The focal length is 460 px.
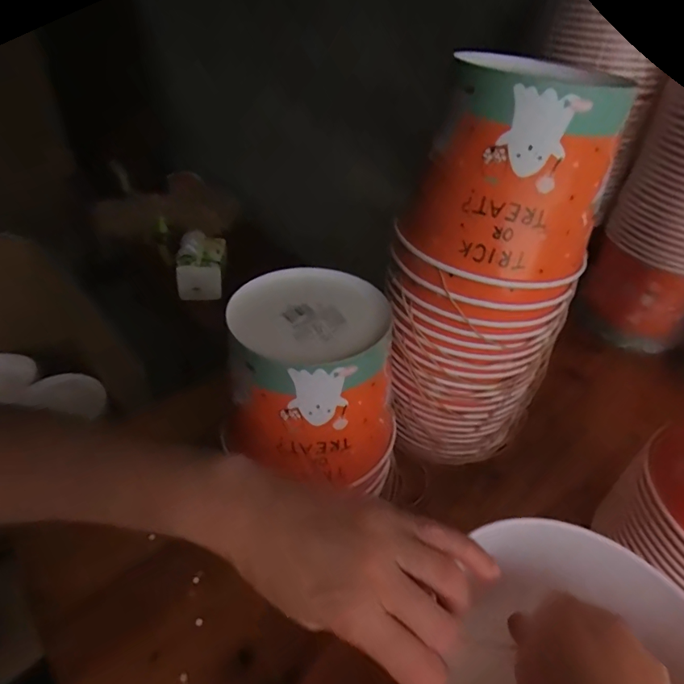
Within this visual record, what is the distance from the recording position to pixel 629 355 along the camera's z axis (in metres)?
0.642

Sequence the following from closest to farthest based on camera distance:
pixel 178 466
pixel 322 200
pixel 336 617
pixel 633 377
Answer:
pixel 336 617 < pixel 178 466 < pixel 633 377 < pixel 322 200

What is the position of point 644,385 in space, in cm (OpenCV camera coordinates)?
(39.5, 5.6, 60.5)

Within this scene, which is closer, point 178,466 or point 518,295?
point 178,466

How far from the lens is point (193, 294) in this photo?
1.015 meters

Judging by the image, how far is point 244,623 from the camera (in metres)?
0.359

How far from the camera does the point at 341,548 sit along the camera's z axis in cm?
22.3

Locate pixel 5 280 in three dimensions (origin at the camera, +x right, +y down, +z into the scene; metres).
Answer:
(-0.654, -0.120, 0.899)

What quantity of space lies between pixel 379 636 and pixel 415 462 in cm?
27.8

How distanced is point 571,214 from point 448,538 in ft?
0.794

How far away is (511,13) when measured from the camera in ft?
2.055

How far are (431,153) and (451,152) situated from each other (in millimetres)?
18

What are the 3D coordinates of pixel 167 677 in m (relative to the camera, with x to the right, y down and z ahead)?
(-0.129, 0.248, 0.342)

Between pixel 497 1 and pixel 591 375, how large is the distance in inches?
20.57

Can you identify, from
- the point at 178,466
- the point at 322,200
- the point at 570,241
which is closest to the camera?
the point at 178,466

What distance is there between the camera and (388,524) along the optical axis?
0.236 meters

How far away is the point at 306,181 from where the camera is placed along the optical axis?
1.153 meters

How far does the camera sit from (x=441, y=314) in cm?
38.8

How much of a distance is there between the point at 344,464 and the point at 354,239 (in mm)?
1166

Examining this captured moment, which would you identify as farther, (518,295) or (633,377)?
(633,377)

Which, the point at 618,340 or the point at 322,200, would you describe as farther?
the point at 322,200

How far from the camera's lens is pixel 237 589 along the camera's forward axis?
14.73 inches

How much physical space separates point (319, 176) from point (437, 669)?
1109 mm
